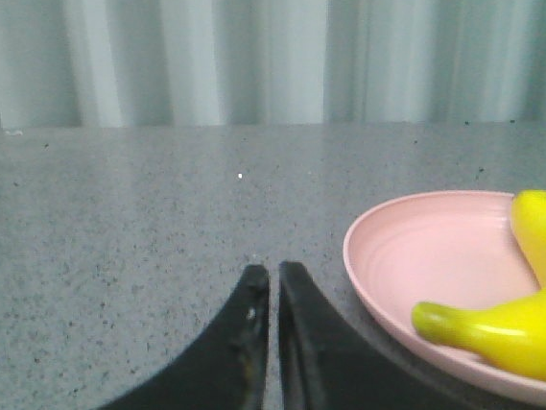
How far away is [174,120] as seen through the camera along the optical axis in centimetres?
70.8

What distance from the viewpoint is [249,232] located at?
0.38m

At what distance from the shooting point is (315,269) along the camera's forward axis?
334mm

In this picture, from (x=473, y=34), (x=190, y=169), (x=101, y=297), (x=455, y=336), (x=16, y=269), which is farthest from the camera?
(x=473, y=34)

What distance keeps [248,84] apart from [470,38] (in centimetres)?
31.5

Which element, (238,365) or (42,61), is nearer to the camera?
(238,365)

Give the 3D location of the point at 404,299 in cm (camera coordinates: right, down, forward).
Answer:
(8.1, 5.7, 29.4)

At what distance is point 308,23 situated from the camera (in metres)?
0.65

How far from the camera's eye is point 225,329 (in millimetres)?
83

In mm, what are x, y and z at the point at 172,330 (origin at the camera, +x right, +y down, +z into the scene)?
(-57, 71, 273)

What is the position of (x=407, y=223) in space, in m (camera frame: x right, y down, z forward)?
(0.103, 0.014, 0.365)

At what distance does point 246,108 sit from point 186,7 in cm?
16.0

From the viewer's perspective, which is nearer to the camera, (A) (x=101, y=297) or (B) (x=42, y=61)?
(A) (x=101, y=297)

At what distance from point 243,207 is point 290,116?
31.3 cm

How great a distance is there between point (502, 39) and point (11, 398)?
2.240ft

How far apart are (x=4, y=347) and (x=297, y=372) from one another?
236mm

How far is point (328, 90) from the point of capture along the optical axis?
2.255 ft

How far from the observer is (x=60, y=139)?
62.6cm

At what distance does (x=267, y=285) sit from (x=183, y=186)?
384 millimetres

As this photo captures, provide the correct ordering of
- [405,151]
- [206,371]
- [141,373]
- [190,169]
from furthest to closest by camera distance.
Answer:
[405,151] → [190,169] → [141,373] → [206,371]

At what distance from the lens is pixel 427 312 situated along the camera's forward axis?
224 mm

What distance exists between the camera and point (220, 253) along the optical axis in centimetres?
35.3

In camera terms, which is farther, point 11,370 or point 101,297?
point 101,297
